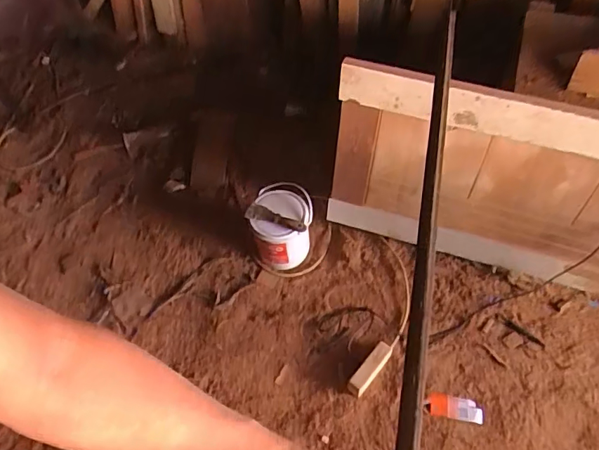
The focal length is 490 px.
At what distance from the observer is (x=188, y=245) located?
1659 mm

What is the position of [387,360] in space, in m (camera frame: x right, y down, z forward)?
(0.255, 0.389, 1.394)

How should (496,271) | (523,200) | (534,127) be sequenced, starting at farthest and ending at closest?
(496,271)
(523,200)
(534,127)

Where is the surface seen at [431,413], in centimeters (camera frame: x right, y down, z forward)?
(36.2, 51.7, 132.5)

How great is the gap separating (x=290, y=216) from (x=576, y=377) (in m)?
0.942

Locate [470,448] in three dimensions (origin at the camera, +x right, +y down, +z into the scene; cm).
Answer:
(44.0, 57.4, 123.9)

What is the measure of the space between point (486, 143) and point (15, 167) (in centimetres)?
178.7

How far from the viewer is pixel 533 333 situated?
1.401 meters

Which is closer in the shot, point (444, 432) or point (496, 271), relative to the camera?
point (444, 432)

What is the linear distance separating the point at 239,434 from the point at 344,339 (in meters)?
0.991

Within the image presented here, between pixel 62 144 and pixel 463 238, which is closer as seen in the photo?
pixel 463 238

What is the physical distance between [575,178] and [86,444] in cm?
130.4

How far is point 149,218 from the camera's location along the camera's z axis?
1.646 meters

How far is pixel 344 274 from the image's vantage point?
1.546 m

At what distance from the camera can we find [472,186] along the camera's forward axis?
4.682ft

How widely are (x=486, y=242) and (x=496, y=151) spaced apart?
35.6 cm

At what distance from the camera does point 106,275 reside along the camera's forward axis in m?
1.689

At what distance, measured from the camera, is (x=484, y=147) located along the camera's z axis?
1304 millimetres

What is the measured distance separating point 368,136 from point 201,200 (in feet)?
1.872

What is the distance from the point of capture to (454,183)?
143.7 centimetres

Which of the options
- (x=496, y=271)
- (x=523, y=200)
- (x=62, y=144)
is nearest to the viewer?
(x=523, y=200)

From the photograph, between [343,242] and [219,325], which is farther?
[343,242]

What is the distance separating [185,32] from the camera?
95.53 inches
